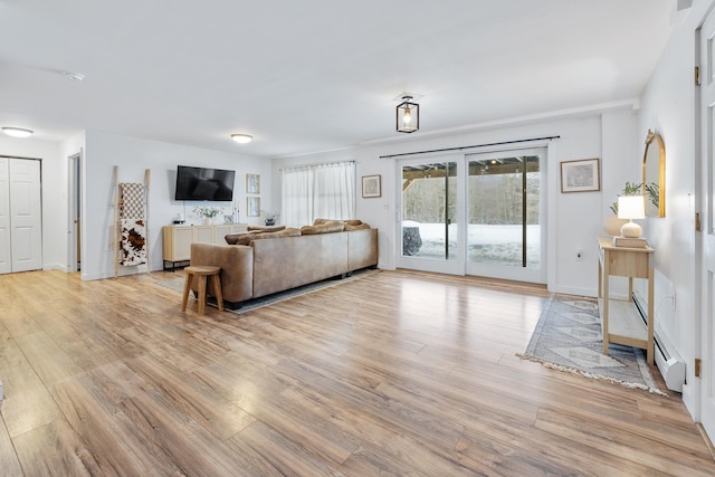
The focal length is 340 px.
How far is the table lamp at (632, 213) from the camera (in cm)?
263.5
